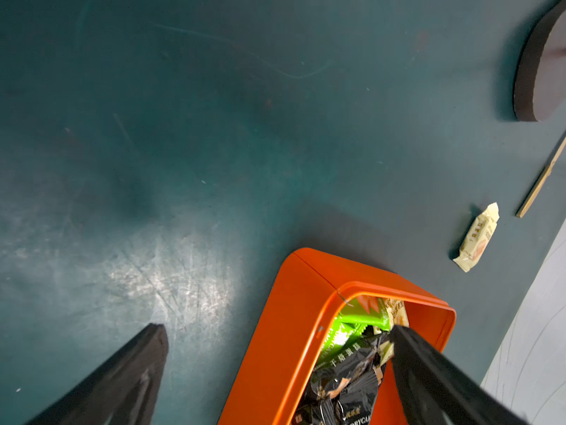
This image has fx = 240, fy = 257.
The loose packet at 478,236 is less than 0.5 m from camera, true? Yes
Report the depth value at pixel 182,43. About 0.114 m.
Relative to the camera, is pixel 408,333 nearer than pixel 306,158? Yes
Quick one: depth of pixel 245,66? 0.130 m, roughly.
